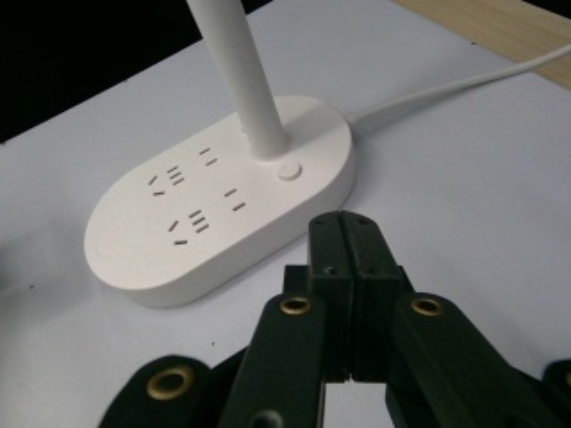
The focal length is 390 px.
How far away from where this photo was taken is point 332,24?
0.370 metres

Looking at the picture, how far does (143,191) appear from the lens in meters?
0.256

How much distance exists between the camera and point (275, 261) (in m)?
0.238

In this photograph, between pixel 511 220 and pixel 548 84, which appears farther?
pixel 548 84

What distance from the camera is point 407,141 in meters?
0.266

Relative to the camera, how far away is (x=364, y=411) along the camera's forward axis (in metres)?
0.180

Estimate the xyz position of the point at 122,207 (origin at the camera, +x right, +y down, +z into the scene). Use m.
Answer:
(-0.104, -0.004, 0.252)

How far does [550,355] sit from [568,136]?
5.55 inches

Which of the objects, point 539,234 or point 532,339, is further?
point 539,234

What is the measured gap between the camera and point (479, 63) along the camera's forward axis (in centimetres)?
29.2

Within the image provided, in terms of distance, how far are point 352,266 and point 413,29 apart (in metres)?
0.322

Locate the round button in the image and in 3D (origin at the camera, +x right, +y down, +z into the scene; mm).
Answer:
(288, 170), at (2, -26, 233)

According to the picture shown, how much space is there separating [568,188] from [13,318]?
357mm

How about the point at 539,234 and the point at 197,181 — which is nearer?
the point at 539,234

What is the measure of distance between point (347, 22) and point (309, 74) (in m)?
0.077

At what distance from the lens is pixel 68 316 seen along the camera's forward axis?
253 millimetres

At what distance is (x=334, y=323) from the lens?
0.256 feet

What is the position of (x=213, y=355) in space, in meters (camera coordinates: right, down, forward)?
(-0.039, 0.078, 0.214)
